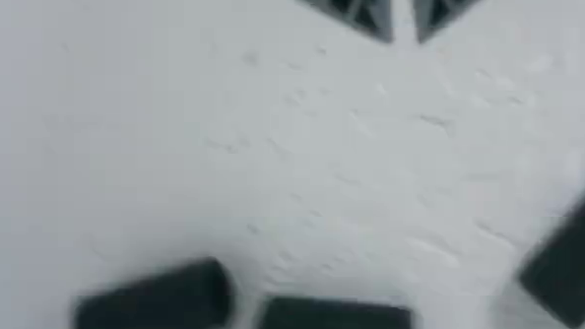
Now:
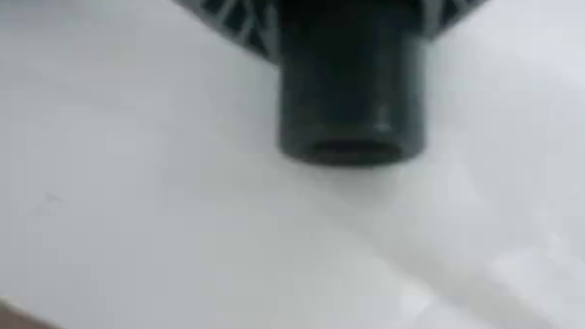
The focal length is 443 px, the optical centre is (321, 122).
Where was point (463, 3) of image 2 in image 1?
on the gripper
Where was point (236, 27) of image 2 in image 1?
on the gripper
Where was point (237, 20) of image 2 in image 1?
on the gripper
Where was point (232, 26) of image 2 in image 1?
on the gripper
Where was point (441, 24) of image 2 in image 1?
on the gripper
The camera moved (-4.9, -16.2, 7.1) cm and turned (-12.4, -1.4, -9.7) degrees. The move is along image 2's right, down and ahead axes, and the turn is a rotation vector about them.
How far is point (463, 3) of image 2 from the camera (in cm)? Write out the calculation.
In image 1: it moves with the camera, so can't triangulate
Estimated depth: about 10.1 cm
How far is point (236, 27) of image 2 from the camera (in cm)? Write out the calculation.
In image 1: it moves with the camera, so can't triangulate
Estimated depth: about 10.9 cm
